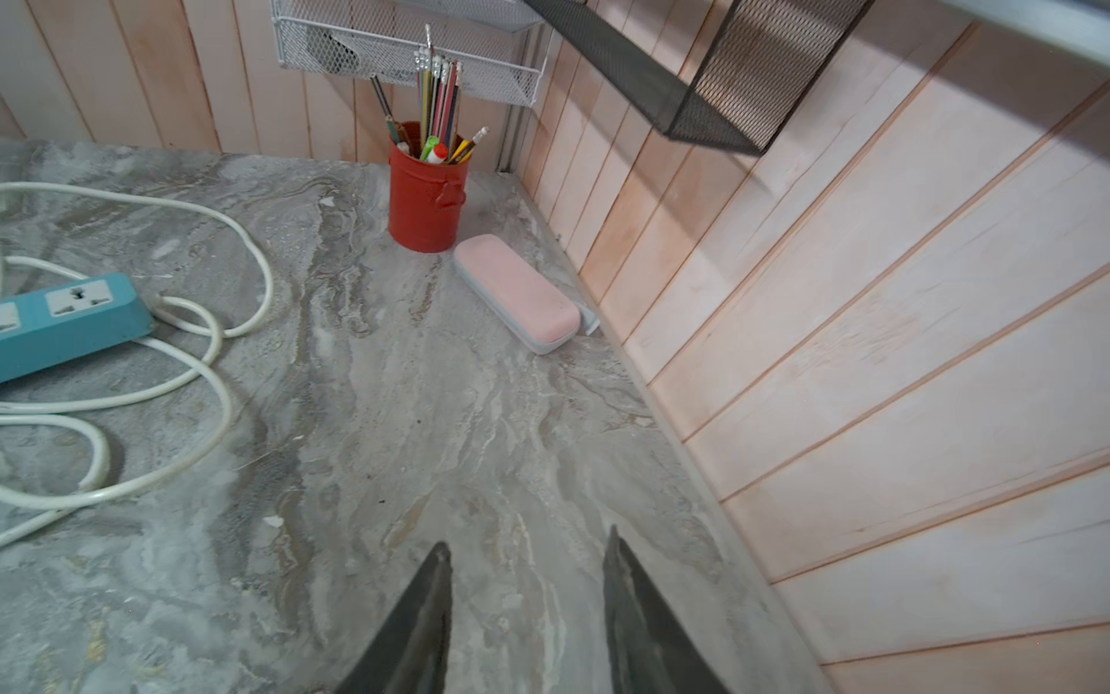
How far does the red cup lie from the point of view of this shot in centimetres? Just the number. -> 45.5
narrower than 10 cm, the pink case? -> Yes
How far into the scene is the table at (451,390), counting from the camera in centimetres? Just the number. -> 39.3
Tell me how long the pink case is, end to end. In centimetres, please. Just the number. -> 17.7
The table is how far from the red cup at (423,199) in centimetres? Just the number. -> 21.6
